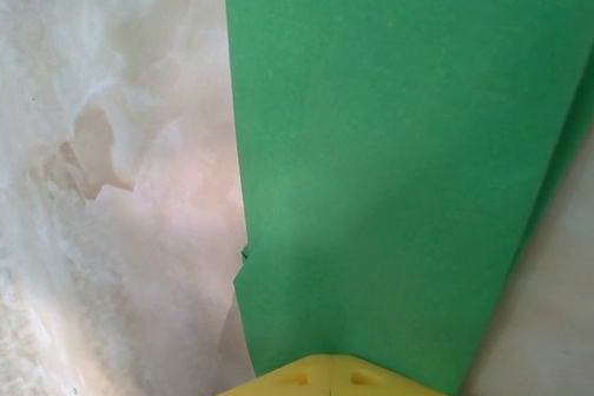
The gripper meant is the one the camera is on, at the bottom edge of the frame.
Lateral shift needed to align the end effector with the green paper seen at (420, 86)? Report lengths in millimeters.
Compared with the fingertips, the green paper seen at (420, 86) sits off to the side by 12mm to the right.
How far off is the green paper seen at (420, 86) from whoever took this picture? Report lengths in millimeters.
The distance from the camera to the green paper seen at (420, 86) comes out to 66mm.
